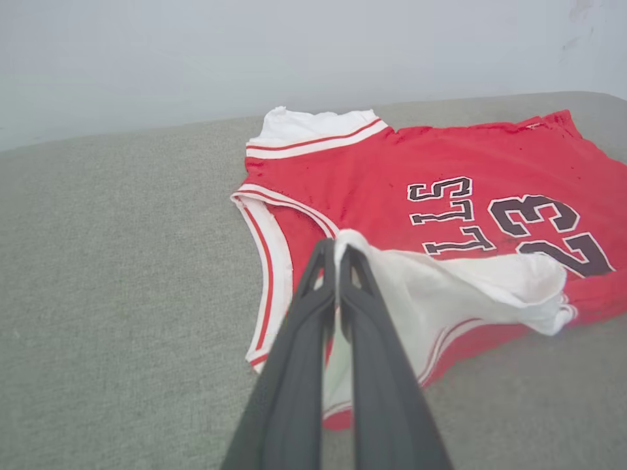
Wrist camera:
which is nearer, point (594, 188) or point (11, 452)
Point (11, 452) is closer to the camera.
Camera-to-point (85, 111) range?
Point (85, 111) sits about 0.569m away.
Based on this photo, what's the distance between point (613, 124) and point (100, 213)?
~0.684m
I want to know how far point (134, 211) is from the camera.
Estimated at 0.307m.
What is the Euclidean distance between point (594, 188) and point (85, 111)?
I'd say 0.759m.
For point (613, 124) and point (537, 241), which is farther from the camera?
I think point (613, 124).
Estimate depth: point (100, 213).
Point (100, 213) sits about 0.308m away.
